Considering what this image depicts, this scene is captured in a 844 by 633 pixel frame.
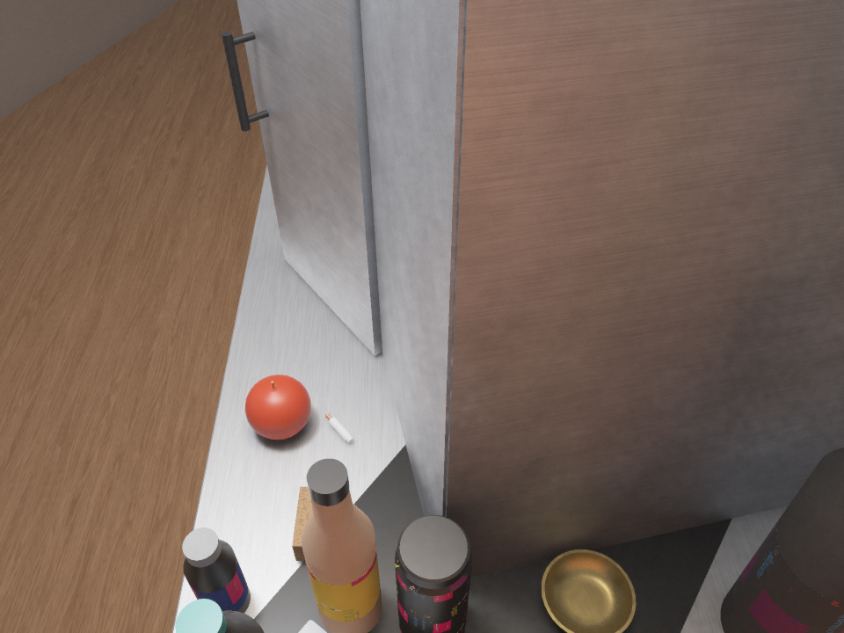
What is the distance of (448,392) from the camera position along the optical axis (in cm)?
49.9

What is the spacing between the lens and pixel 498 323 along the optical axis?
0.455 m

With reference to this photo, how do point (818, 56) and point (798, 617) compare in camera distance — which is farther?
point (798, 617)

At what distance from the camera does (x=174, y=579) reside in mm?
1637

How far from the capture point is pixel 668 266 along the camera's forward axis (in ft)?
1.486

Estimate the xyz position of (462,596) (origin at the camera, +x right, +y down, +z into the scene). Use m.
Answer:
(0.034, 0.230, 0.592)

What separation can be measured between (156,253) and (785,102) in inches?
91.53

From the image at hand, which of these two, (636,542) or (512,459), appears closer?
(512,459)

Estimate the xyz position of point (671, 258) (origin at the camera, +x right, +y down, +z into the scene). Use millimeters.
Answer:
(155, -36, 448)

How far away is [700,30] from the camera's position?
340mm

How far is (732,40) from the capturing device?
0.348 m

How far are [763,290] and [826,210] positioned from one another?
0.067 metres

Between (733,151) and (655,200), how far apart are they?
48 millimetres

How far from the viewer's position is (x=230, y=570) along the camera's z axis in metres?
0.634

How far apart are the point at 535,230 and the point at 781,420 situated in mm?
362

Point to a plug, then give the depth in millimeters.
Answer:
(339, 428), 827 millimeters

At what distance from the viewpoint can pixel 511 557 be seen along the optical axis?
2.299ft

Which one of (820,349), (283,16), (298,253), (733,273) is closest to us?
(733,273)
